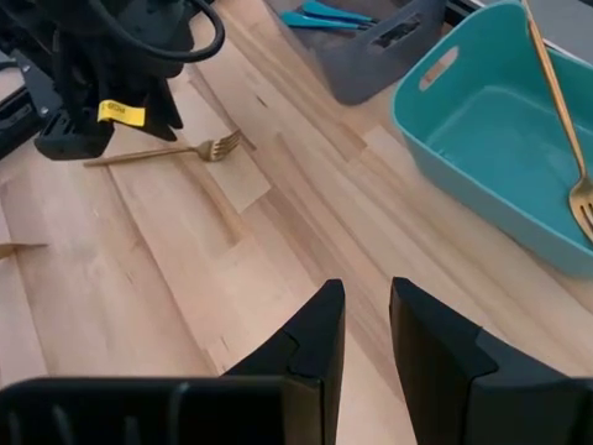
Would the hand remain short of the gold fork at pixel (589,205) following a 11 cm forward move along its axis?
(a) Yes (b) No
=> a
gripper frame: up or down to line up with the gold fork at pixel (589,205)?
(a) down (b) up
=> a
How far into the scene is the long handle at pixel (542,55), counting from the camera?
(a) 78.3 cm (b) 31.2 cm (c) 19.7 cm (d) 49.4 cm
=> b
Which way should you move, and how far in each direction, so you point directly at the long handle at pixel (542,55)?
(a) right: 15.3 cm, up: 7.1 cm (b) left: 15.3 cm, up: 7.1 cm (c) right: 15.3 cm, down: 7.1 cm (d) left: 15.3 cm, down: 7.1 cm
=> a
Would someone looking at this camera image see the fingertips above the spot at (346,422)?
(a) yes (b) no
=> a
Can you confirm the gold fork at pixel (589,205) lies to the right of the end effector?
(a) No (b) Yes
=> b
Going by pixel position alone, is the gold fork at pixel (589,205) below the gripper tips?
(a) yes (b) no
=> b
